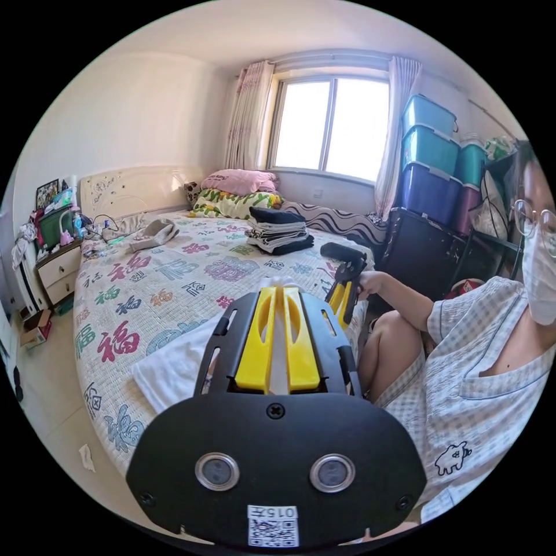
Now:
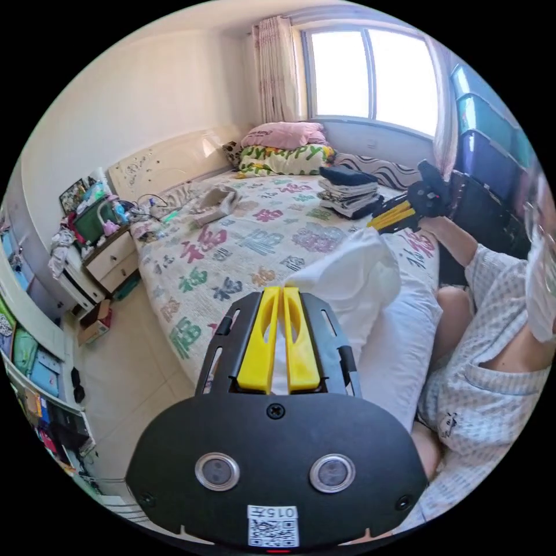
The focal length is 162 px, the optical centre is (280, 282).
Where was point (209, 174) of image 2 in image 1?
[165, 209]
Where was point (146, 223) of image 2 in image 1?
[95, 242]
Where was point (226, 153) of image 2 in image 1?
[186, 192]
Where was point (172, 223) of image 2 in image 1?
[115, 246]
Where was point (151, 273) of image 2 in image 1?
[81, 286]
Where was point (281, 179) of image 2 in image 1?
[225, 221]
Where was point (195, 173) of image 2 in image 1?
[153, 206]
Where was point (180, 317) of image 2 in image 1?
[86, 324]
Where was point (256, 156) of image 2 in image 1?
[211, 199]
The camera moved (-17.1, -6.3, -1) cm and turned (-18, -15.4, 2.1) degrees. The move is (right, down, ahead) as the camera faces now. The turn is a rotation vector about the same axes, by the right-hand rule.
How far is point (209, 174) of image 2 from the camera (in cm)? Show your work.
Match in image 1: (165, 209)
Lens distortion: too large to triangulate
Depth ≈ 160.0 cm
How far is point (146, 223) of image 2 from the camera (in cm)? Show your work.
Match in image 1: (95, 242)
Lens distortion: too large to triangulate
Depth ≈ 91.6 cm
